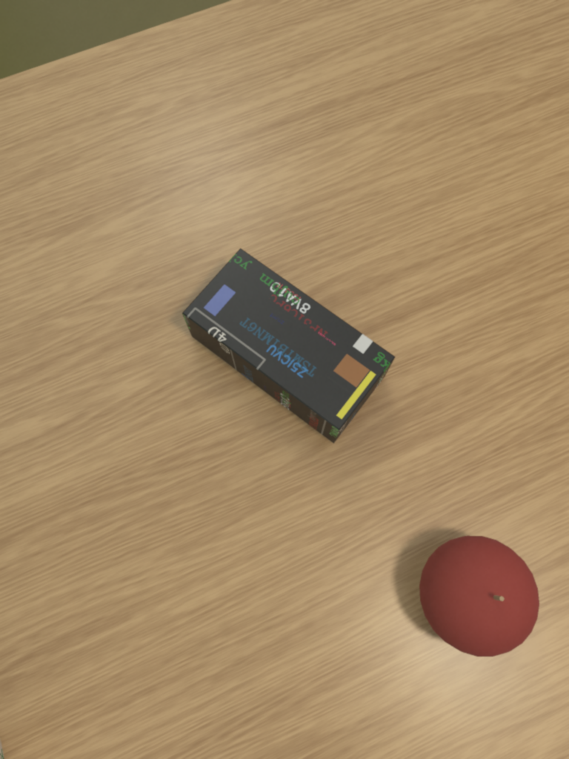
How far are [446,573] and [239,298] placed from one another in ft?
0.73

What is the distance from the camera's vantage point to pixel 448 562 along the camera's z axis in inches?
13.69

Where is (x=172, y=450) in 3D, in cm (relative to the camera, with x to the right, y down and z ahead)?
(-8.2, 5.2, 42.2)

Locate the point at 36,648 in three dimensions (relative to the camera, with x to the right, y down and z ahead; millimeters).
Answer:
(-165, 178, 383)

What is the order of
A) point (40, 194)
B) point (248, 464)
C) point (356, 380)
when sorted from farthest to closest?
point (40, 194)
point (248, 464)
point (356, 380)

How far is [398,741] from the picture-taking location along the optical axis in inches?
14.41

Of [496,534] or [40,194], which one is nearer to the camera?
[496,534]

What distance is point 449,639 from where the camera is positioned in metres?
0.34

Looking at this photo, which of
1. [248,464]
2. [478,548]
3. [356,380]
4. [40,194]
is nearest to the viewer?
[478,548]

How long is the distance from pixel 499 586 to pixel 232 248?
313 millimetres

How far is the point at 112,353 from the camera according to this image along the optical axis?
1.456 ft

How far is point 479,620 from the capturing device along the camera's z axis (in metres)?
0.33

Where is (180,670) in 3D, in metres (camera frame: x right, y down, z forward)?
(-0.068, 0.191, 0.379)

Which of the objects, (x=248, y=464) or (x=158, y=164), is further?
(x=158, y=164)

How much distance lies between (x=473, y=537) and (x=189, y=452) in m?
0.20

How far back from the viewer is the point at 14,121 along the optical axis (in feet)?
1.67

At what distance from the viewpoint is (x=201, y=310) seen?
403 mm

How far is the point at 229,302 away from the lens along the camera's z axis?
40.5cm

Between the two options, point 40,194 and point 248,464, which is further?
point 40,194

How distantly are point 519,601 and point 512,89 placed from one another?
0.44 m

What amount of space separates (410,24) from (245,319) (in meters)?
0.35

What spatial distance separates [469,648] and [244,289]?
0.884 feet

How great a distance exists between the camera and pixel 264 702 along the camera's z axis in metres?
0.37
